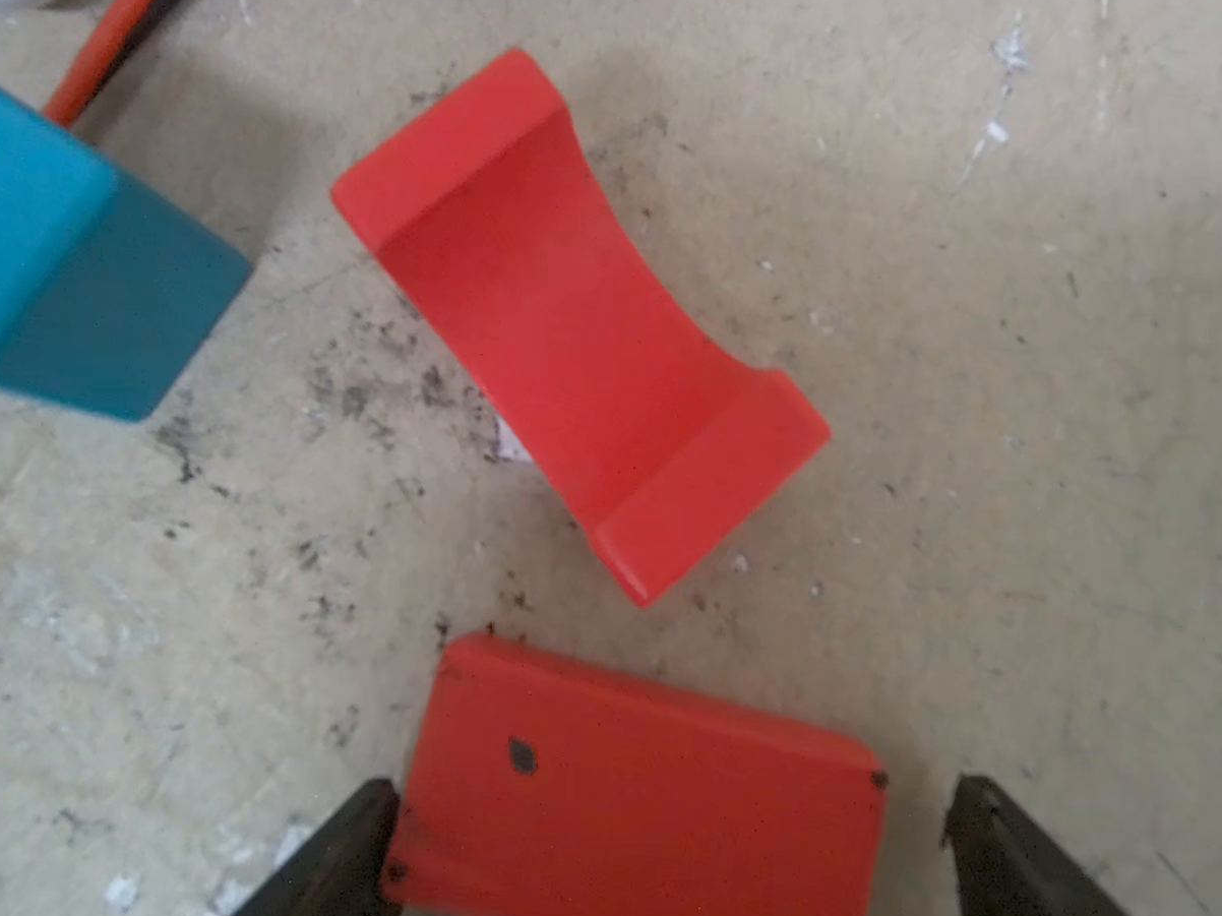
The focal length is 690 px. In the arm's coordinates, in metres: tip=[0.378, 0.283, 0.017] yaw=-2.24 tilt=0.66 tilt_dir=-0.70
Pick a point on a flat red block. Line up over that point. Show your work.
Flat red block: pixel (644, 829)
Going straight down, the gripper lands at: (667, 821)
Gap right in the picture ≈ -0.003 m
Gap up in the picture ≈ 0.003 m
Picture right, in the arm's axes = (cos(yaw), sin(yaw)) = (cos(-2.24), sin(-2.24)) = (-0.620, -0.784)
Picture up, in the arm's axes = (-sin(yaw), cos(yaw)) = (0.784, -0.620)
Move = gap right * picture right + gap up * picture up = -0.003 * (-0.620, -0.784) + 0.003 * (0.784, -0.620) = (0.004, 0.000) m
Goal = tip + move = (0.378, 0.283) + (0.004, 0.000) = (0.382, 0.283) m
Distance to move = sqrt(0.004^2 + 0.000^2) = 0.004 m
Lined up before the move (within 0.02 m)? 0.004 < 0.02, so yes
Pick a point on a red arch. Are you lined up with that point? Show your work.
Red arch: pixel (579, 320)
Going straight down, the gripper lands at: (667, 821)
Gap right in the picture ≈ -0.013 m
Gap up in the picture ≈ 0.065 m
Picture right, in the arm's axes = (cos(yaw), sin(yaw)) = (cos(-2.24), sin(-2.24)) = (-0.620, -0.784)
Picture up, in the arm's axes = (-sin(yaw), cos(yaw)) = (0.784, -0.620)
Move = gap right * picture right + gap up * picture up = -0.013 * (-0.620, -0.784) + 0.065 * (0.784, -0.620) = (0.059, -0.030) m
Goal = tip + move = (0.378, 0.283) + (0.059, -0.030) = (0.437, 0.253) m
Distance to move = sqrt(0.059^2 + (-0.030)^2) = 0.066 m
Lined up (within 0.02 m)? 0.066 >= 0.02, so no
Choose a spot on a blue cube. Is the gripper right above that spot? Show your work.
Blue cube: pixel (8, 237)
Going straight down, the gripper lands at: (667, 821)
Gap right in the picture ≈ -0.078 m
Gap up in the picture ≈ 0.068 m
Picture right, in the arm's axes = (cos(yaw), sin(yaw)) = (cos(-2.24), sin(-2.24)) = (-0.620, -0.784)
Picture up, in the arm's axes = (-sin(yaw), cos(yaw)) = (0.784, -0.620)
Move = gap right * picture right + gap up * picture up = -0.078 * (-0.620, -0.784) + 0.068 * (0.784, -0.620) = (0.102, 0.019) m
Goal = tip + move = (0.378, 0.283) + (0.102, 0.019) = (0.480, 0.302) m
Distance to move = sqrt(0.102^2 + 0.019^2) = 0.104 m
Lined up (within 0.02 m)? 0.104 >= 0.02, so no
